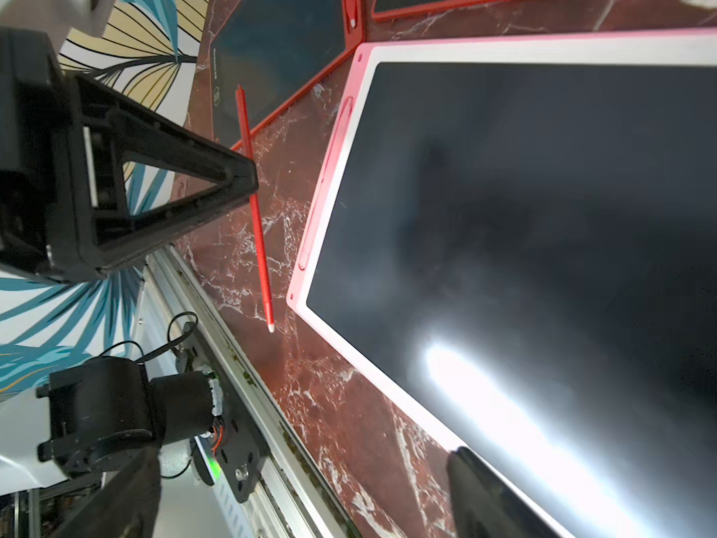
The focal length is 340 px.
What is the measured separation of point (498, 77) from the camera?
0.18 meters

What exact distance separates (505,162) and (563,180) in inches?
1.01

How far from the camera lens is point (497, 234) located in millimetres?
178

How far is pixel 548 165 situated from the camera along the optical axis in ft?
0.55

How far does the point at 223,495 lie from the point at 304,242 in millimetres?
276

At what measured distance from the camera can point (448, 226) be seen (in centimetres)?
19.4

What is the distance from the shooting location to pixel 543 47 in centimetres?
16.9

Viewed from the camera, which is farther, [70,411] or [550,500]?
[70,411]

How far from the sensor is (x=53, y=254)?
98 millimetres

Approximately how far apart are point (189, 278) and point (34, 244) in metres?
0.35

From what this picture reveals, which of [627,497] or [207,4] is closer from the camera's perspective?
[627,497]

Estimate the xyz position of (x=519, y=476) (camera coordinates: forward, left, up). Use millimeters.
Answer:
(170, -71, -89)

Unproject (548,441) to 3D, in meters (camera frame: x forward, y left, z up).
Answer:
(0.163, -0.080, -0.070)

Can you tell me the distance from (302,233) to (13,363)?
0.56m

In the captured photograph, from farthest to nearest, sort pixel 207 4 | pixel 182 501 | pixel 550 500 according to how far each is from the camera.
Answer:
pixel 207 4 → pixel 182 501 → pixel 550 500

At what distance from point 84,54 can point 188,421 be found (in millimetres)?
436

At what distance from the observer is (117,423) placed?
0.796 feet

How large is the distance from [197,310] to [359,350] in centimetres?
26.6

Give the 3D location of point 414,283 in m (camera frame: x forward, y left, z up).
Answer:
(0.206, -0.030, -0.008)

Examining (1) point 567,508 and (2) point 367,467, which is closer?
(1) point 567,508

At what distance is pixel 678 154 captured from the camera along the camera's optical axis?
0.14 metres

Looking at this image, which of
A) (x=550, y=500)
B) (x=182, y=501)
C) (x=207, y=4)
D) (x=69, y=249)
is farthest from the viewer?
(x=207, y=4)

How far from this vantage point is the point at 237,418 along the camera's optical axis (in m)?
0.32
